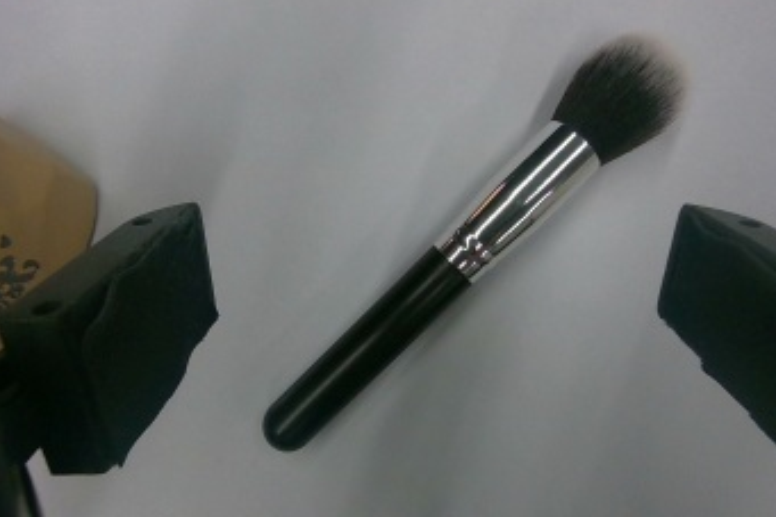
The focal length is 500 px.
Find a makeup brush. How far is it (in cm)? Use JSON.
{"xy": [615, 110], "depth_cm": 13.5}
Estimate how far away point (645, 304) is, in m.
0.156
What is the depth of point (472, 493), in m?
0.160
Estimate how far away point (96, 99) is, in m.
0.163
